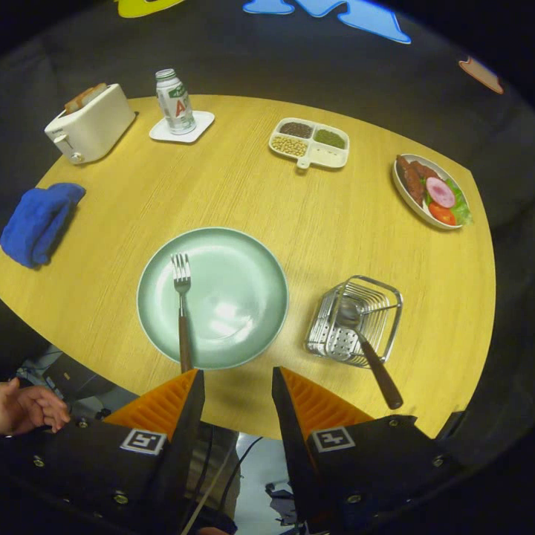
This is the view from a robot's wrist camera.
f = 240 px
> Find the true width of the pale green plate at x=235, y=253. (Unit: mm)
205 millimetres.
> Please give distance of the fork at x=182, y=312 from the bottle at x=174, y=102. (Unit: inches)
17.8 inches.
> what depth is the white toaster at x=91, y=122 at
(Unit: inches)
13.3 inches.
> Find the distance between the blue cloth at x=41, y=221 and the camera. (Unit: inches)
12.0 inches.
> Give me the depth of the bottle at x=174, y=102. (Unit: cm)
34.3 centimetres.
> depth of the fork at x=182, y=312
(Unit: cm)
31.7 centimetres.
